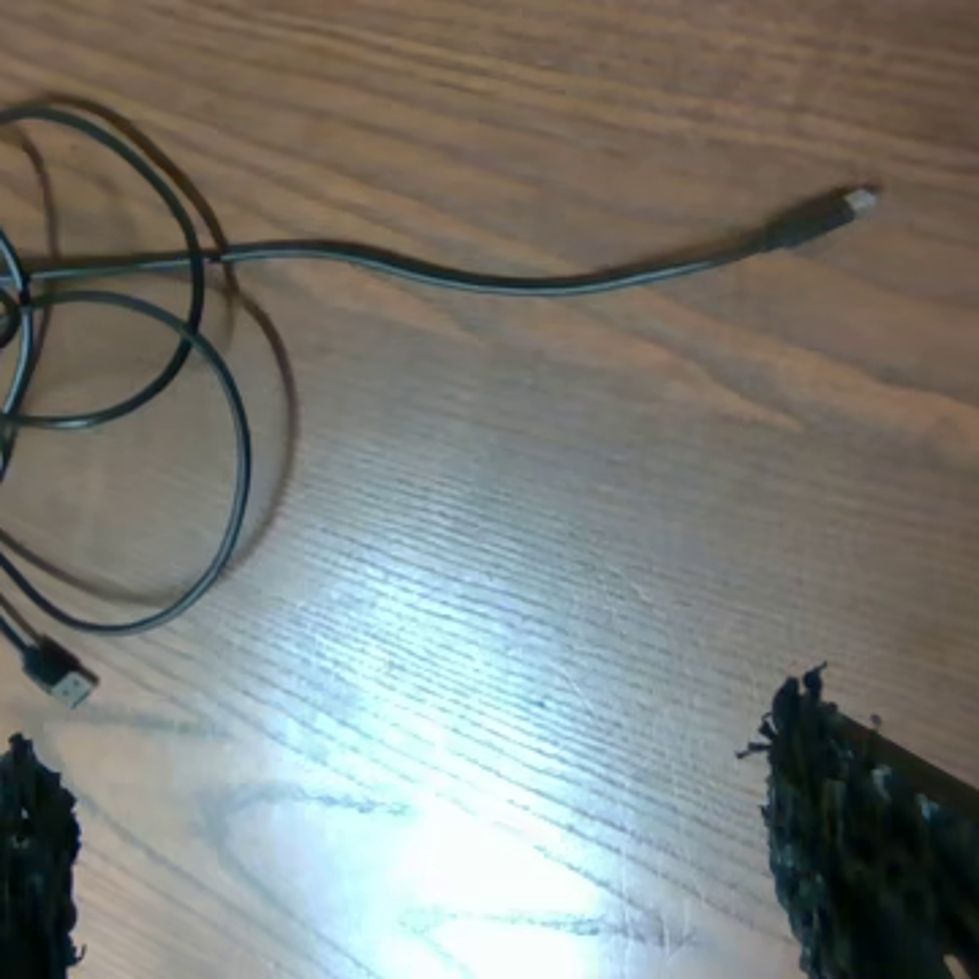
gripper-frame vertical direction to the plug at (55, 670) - Down.
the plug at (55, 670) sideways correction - Left 15 centimeters.
